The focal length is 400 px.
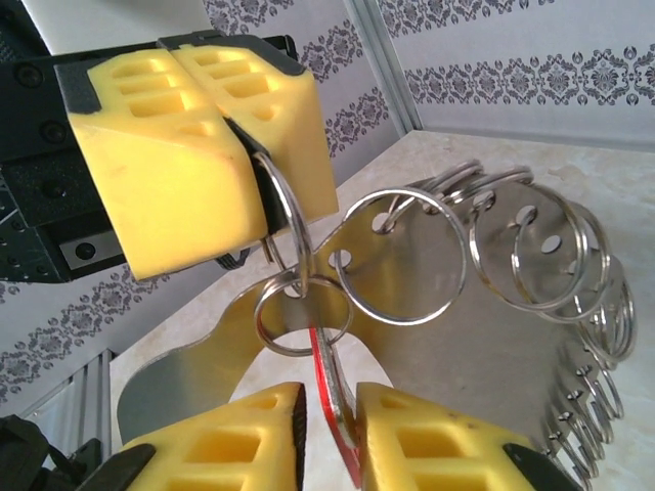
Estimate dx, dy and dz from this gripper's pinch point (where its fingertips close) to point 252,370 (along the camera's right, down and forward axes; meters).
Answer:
(-0.093, 0.112, 0.397)

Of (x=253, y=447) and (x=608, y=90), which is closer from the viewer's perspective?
(x=253, y=447)

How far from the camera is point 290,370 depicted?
46.0 cm

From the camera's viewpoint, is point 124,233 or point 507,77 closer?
point 124,233

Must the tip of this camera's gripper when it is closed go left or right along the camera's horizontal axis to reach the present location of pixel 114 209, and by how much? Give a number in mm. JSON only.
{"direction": "left", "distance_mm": 41}

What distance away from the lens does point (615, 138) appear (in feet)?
1.689

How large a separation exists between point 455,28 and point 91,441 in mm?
785

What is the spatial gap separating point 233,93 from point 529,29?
22.90 inches

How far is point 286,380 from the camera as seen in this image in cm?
45.3

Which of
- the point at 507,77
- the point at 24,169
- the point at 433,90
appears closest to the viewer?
the point at 24,169

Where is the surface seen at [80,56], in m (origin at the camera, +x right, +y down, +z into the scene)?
(-0.070, -0.055, 0.113)

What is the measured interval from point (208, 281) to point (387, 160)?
1.338ft

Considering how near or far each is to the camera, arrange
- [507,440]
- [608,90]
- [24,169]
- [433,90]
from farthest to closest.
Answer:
[433,90], [608,90], [24,169], [507,440]

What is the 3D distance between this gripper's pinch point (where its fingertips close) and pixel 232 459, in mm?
28

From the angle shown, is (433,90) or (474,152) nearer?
(474,152)

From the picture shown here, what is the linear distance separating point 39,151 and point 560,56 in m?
0.594

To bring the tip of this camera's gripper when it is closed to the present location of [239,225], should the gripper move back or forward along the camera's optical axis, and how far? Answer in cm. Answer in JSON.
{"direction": "back", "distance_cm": 2.5}

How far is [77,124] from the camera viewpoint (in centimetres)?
7.1

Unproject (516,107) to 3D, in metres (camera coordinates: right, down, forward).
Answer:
(0.291, -0.219, 0.617)

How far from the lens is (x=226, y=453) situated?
7.2cm

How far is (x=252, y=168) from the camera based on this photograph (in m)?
0.066

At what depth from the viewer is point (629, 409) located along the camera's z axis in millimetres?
278

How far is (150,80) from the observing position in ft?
0.287

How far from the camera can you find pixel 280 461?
0.197ft

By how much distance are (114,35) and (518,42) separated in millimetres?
576

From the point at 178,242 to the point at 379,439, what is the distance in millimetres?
49

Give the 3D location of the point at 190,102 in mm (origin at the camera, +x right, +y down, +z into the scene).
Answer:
(-27, -29, 79)
